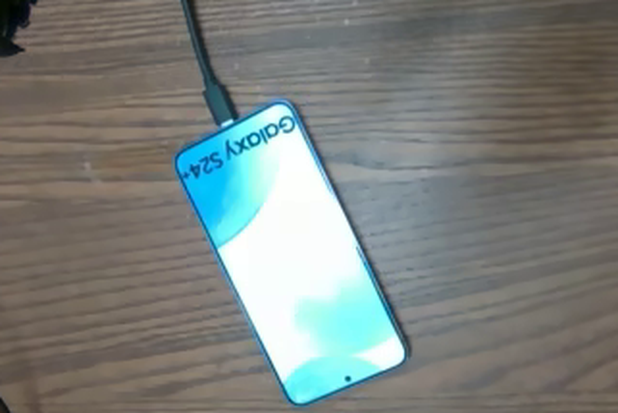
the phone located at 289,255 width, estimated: 7 centimetres.
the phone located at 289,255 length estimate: 16 centimetres.
